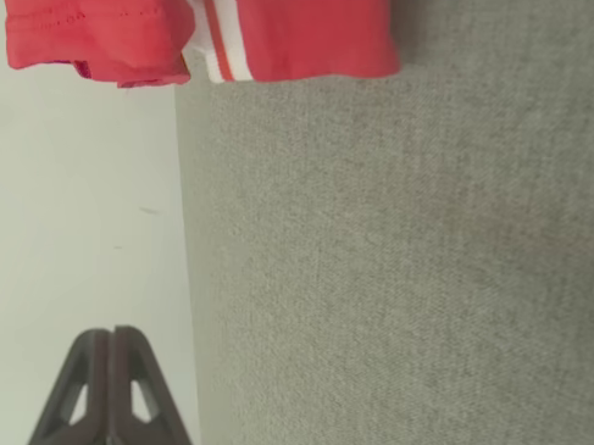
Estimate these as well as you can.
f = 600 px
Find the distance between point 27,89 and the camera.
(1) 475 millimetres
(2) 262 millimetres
(1) 475 millimetres
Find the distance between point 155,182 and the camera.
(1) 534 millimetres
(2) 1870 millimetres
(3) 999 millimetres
(1) 534 millimetres
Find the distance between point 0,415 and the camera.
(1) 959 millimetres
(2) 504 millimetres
(2) 504 millimetres
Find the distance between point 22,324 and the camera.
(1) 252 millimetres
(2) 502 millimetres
(2) 502 millimetres
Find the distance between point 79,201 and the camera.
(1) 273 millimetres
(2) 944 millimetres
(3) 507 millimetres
(3) 507 millimetres
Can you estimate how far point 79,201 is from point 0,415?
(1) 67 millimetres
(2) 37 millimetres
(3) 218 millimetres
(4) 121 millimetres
(3) 218 millimetres
